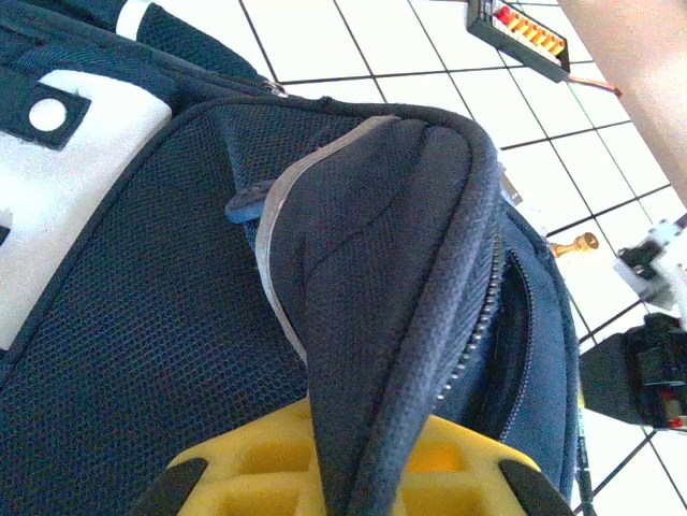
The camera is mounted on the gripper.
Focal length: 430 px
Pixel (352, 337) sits 6.6 centimeters from the camera.
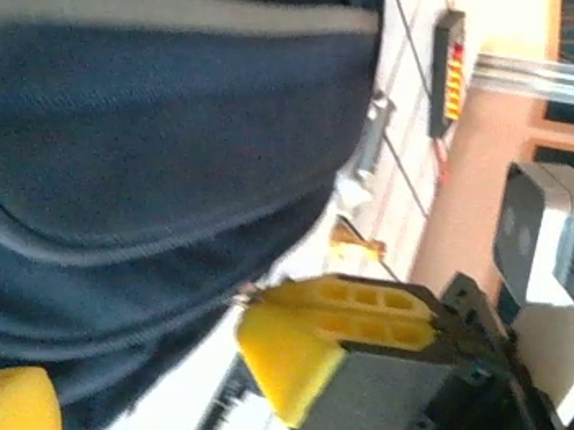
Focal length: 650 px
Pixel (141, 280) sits 18.9 centimeters from the camera.
